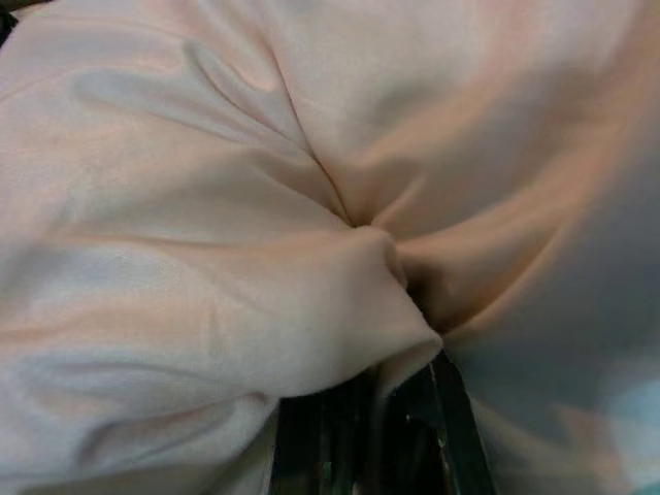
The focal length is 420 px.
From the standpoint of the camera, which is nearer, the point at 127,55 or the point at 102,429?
the point at 102,429

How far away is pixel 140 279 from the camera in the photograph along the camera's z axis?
0.200 feet

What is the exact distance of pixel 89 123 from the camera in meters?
0.077

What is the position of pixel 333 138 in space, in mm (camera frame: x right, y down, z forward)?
(0, -21, 82)

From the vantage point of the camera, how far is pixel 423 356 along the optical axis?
0.066 meters

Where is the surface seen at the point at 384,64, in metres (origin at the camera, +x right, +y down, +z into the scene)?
(0.009, -0.034, 0.078)

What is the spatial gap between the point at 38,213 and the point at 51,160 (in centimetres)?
1.1

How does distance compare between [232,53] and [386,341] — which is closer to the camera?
[386,341]

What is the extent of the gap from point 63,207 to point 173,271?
0.075 ft

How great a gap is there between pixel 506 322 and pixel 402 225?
2.5cm

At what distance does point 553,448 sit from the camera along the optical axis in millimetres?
80

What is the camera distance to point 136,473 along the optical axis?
0.214 ft

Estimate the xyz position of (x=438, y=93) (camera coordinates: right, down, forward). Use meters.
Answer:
(0.018, -0.026, 0.072)

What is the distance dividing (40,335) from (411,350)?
55 mm

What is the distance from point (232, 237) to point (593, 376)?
7.0cm

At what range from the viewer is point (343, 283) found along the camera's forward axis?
0.060 metres

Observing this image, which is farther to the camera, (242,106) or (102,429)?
(242,106)

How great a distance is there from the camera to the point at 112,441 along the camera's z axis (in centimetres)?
6.2

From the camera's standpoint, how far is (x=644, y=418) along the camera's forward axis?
78 millimetres

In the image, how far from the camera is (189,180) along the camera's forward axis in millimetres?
67

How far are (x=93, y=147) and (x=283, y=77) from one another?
1.52 inches
